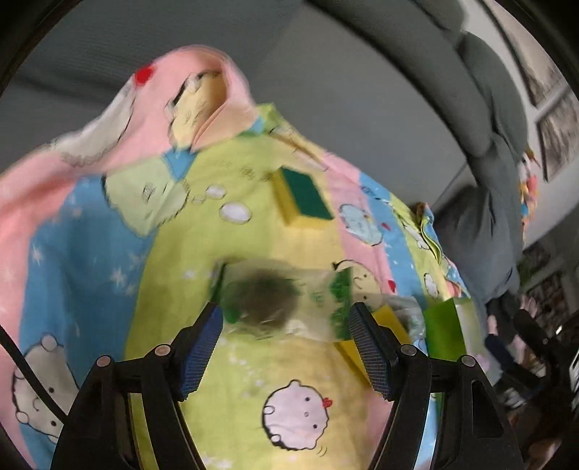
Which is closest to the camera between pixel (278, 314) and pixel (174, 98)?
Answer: pixel (278, 314)
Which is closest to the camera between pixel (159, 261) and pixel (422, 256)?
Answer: pixel (159, 261)
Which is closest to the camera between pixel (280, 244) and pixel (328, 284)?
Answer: pixel (328, 284)
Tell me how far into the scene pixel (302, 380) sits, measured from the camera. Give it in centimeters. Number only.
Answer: 18.1
